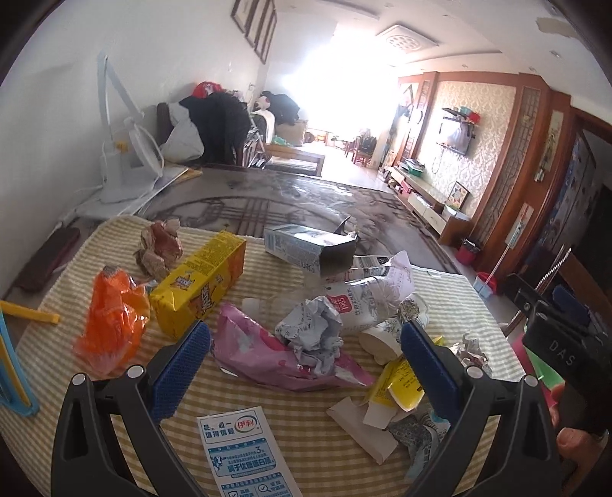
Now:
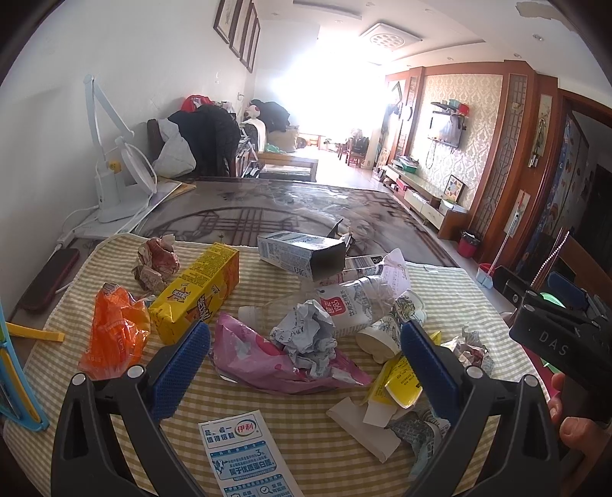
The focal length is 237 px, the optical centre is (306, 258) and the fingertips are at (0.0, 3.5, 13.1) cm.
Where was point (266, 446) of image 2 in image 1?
[266, 444]
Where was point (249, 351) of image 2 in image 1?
[252, 344]
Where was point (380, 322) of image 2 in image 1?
[385, 323]
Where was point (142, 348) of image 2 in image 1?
[141, 335]
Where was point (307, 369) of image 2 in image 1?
[311, 366]
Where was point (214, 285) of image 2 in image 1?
[218, 274]
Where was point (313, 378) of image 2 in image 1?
[316, 376]
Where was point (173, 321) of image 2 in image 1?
[175, 309]
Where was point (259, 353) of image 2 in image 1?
[262, 347]
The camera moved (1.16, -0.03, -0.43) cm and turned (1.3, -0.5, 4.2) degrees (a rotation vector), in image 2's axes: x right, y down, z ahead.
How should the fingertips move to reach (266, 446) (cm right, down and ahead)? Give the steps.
In image 1: (266, 444)
Lens distortion: too large to triangulate
Depth ≈ 12.7 cm
Right of the camera ≈ -2.8 cm
Down from the camera ≈ 13.5 cm
From the fingertips = (right, down, depth) − fingertips = (-2.8, 13.5, 12.7) − (0.0, 3.5, 13.1) = (-2.8, 10.0, -0.4) cm
Between the fingers? no
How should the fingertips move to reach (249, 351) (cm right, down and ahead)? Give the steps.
In image 1: (252, 344)
Lens distortion: too large to triangulate
Depth ≈ 19.4 cm
Right of the camera ≈ -5.0 cm
Down from the camera ≈ 8.2 cm
From the fingertips = (right, down, depth) − fingertips = (-5.0, 8.2, 19.4) − (0.0, 3.5, 13.1) = (-5.0, 4.7, 6.3) cm
Between the fingers? no
